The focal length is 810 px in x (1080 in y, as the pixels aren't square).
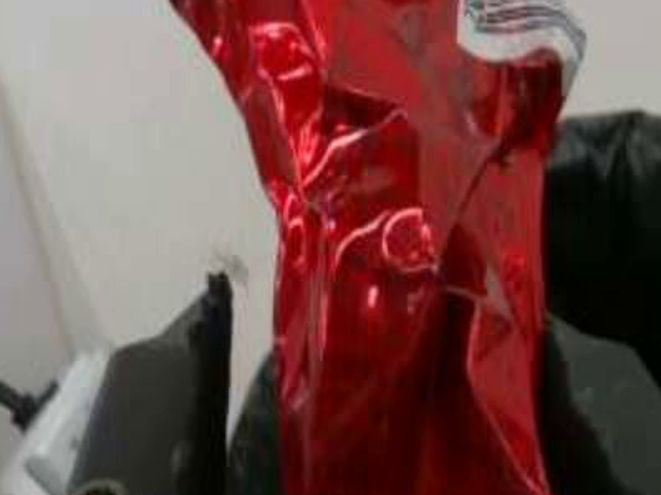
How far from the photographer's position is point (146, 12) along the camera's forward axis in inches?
30.07

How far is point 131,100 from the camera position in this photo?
825mm

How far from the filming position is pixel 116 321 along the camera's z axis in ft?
3.290

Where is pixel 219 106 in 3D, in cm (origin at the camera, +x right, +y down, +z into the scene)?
(-10.2, -9.5, 74.1)

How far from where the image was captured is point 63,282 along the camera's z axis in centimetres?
105.7

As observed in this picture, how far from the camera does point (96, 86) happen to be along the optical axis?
856 mm

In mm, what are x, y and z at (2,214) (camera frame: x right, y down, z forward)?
(-409, -31, 990)

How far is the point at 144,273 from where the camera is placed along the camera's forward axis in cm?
92.7

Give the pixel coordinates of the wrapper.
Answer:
(396,414)

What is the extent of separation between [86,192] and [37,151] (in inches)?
3.65

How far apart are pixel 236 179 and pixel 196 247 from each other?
0.106 meters

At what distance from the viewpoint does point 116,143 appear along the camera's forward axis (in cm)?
87.0

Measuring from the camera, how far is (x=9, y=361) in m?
1.013
